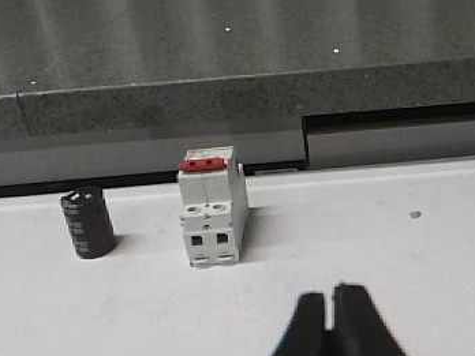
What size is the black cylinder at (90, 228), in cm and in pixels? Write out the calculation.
Actual span ≈ 5.2 cm
Edges: (79, 188), (99, 256)
Apparent span = √((99 − 79)² + (256 − 188)²) = 71 px
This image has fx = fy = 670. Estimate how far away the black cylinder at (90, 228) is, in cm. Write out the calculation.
Distance = focal length × actual span ÷ apparent span = 670 × 5.2 ÷ 71 = 49.1 cm
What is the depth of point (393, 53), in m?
0.56
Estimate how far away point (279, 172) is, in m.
0.60
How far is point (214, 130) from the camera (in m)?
0.58
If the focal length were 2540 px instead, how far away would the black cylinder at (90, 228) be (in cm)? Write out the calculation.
Distance = focal length × actual span ÷ apparent span = 2540 × 5.2 ÷ 71 = 186.0 cm
